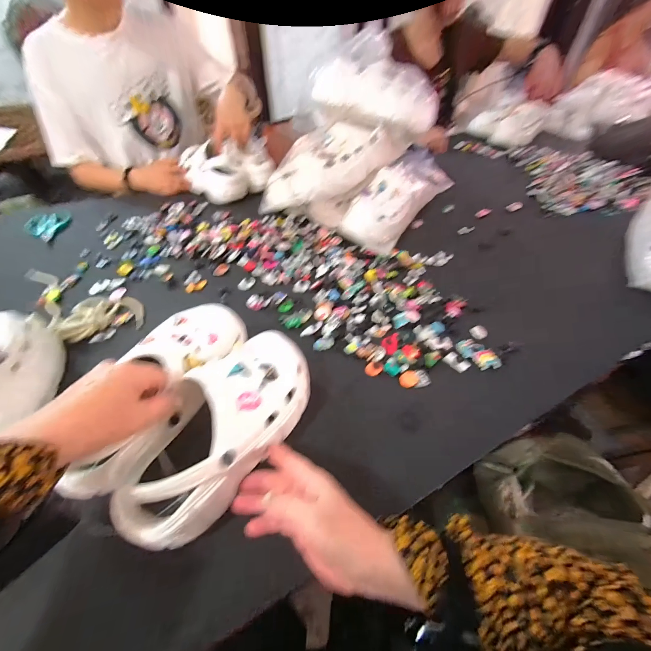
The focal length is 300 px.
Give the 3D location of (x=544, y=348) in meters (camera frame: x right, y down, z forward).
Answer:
(0.492, 0.052, 0.670)

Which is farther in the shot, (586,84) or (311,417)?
(586,84)

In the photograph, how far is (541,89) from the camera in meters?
1.200

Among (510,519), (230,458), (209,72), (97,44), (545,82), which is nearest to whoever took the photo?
(230,458)

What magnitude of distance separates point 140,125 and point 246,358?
933mm

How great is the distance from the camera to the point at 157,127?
0.904 meters

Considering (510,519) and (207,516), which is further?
(510,519)

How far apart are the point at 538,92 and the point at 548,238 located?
938 millimetres

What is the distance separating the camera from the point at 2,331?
0.397 metres

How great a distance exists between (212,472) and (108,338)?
1.155 feet

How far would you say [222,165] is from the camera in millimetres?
783

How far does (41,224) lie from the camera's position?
28.33 inches

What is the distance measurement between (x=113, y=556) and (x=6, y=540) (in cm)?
19.3

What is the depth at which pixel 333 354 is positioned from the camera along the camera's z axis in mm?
477

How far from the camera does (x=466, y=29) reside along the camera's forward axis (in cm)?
130.3

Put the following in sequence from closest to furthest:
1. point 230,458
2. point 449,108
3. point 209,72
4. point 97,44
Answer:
point 230,458, point 97,44, point 209,72, point 449,108

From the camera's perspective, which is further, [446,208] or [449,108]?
[449,108]

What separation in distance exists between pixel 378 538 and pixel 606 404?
161.2cm

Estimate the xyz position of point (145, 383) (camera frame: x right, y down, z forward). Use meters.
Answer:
(-0.170, 0.054, 0.281)

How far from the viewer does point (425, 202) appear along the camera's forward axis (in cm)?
79.1

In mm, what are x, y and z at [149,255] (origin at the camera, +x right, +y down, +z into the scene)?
(-384, -152, 650)

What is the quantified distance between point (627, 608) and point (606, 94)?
218.4cm

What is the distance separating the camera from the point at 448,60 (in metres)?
1.390
